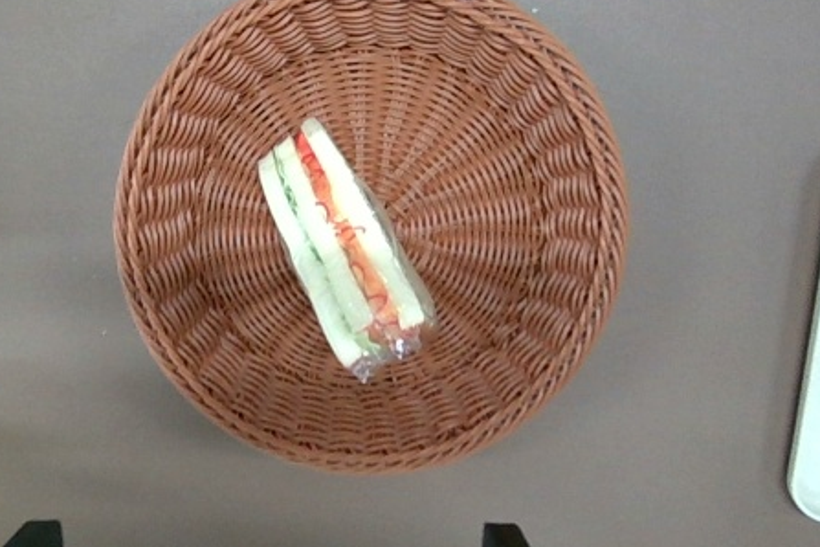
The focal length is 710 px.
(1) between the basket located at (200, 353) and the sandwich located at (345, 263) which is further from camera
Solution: the basket
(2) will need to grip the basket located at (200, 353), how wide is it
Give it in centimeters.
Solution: 29 centimeters
